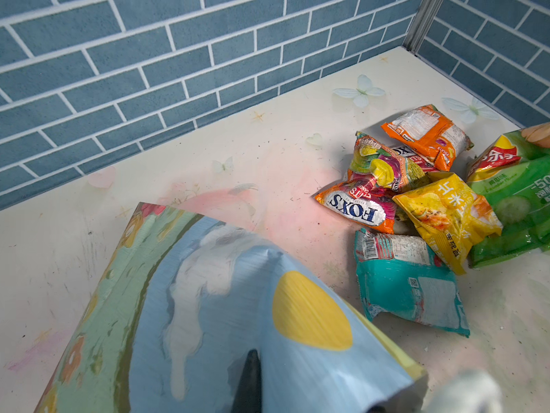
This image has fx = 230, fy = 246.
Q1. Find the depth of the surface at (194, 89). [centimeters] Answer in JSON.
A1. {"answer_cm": 46.5}

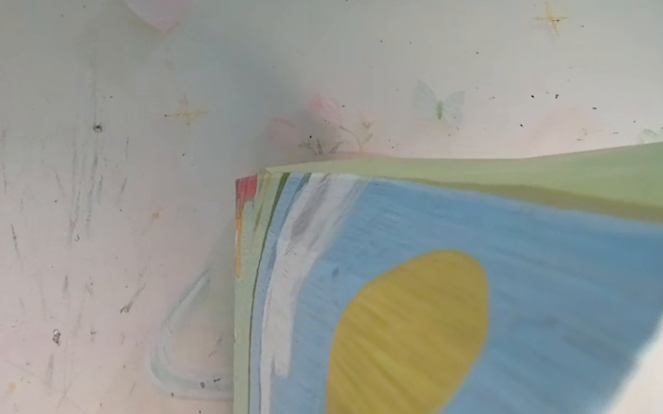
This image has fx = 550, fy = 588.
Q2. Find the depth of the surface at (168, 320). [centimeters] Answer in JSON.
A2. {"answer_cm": 34.5}

